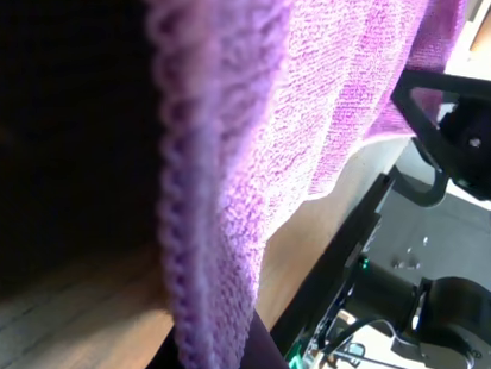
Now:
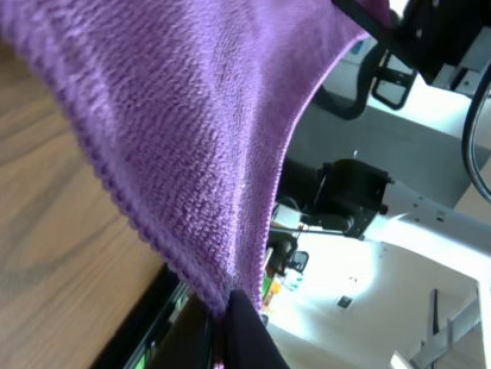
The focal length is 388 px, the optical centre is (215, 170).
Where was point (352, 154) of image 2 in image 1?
[422, 242]
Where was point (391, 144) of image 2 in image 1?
[468, 235]
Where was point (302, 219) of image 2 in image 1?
[396, 346]
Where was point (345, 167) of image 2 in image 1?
[453, 287]
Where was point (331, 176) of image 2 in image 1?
[435, 296]
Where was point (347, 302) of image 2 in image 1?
out of view
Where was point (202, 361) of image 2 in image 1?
on the gripper
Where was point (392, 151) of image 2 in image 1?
[469, 243]
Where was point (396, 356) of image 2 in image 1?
out of view
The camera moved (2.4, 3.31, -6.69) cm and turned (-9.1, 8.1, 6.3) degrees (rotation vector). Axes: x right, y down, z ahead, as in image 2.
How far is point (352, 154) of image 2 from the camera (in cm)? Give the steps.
Same point in image 1: (422, 242)
Lens distortion: small
With the camera's turn undone = (422, 242) rotated by (9.1, -8.1, -6.3) degrees = (357, 159)
Parallax in x = 357 - 352 = 5 px, too small to triangulate
Depth by eye ≈ 337.8 cm
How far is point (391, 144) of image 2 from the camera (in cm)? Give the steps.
Same point in image 1: (468, 235)
Lens distortion: small
With the camera's turn undone = (468, 235) rotated by (9.1, -8.1, -6.3) degrees = (396, 147)
Parallax in x = 396 - 391 = 5 px, too small to triangulate
Depth by eye ≈ 326.6 cm
